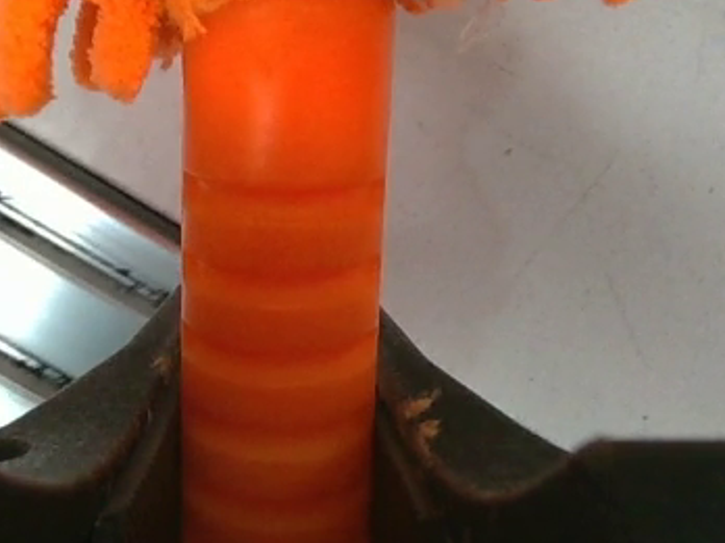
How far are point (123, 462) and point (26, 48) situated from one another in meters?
0.043

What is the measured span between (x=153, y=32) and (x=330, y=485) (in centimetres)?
5.5

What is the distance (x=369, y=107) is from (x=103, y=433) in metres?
0.045

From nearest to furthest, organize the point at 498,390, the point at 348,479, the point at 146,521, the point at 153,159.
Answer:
the point at 146,521, the point at 348,479, the point at 153,159, the point at 498,390

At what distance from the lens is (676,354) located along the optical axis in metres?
0.215

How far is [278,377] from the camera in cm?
9.4

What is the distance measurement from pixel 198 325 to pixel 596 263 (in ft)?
0.441

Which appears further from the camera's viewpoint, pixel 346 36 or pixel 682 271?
pixel 682 271

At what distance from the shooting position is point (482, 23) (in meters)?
0.191

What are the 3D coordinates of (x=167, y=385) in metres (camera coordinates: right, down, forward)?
(-0.024, 0.014, 0.100)

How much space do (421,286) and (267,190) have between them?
115 millimetres

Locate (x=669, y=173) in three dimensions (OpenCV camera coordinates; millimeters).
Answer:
(74, -24, 205)

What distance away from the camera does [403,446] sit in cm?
8.7

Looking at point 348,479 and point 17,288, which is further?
point 17,288

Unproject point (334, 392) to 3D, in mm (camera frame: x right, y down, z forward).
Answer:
(-3, 14, 96)

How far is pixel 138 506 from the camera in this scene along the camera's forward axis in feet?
0.232

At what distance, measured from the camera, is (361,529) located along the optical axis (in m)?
0.102

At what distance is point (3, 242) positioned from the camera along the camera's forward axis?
18.5cm

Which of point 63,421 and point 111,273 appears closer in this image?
point 63,421

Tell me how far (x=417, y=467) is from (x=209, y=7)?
0.051 meters

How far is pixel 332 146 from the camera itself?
91mm

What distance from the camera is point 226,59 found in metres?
0.087

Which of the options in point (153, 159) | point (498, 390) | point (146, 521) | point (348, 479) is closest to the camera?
point (146, 521)
